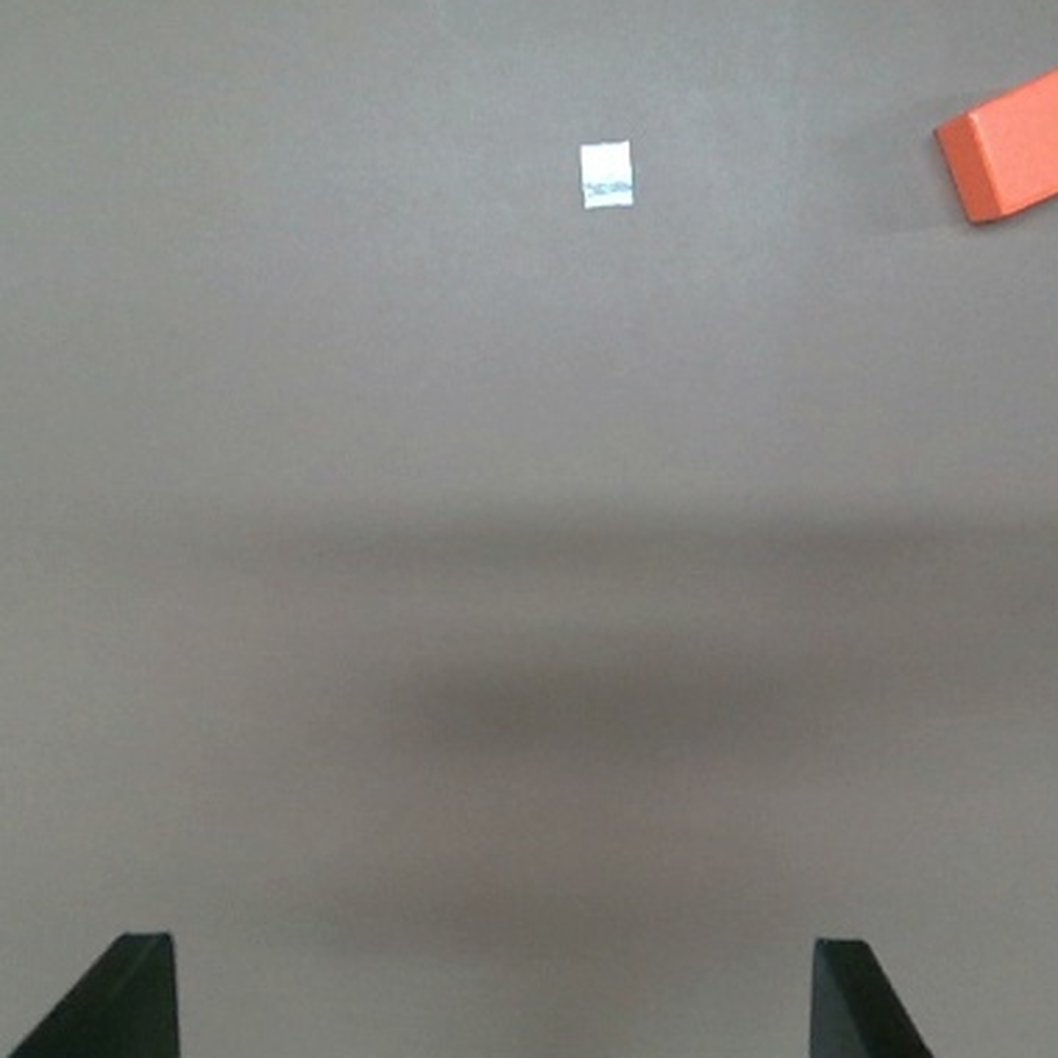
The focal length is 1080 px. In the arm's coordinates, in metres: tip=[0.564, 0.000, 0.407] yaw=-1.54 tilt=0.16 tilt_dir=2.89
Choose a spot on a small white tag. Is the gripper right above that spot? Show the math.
Small white tag: at (611, 171)
Where the gripper would land: (582, 480)
Gap right in the image: about 0.016 m
Gap up in the image: about 0.155 m
Image right, in the arm's axes = (cos(yaw), sin(yaw)) = (cos(-1.54), sin(-1.54)) = (0.031, -1.000)
Image up, in the arm's axes = (-sin(yaw), cos(yaw)) = (1.000, 0.031)
Move = gap right * image right + gap up * image up = 0.016 * (0.031, -1.000) + 0.155 * (1.000, 0.031) = (0.155, -0.011) m
Goal = tip + move = (0.564, 0.000) + (0.155, -0.011) = (0.719, -0.011) m
Distance to move = sqrt(0.155^2 + (-0.011)^2) = 0.155 m
Lined up (within 0.02 m)? 0.155 >= 0.02, so no
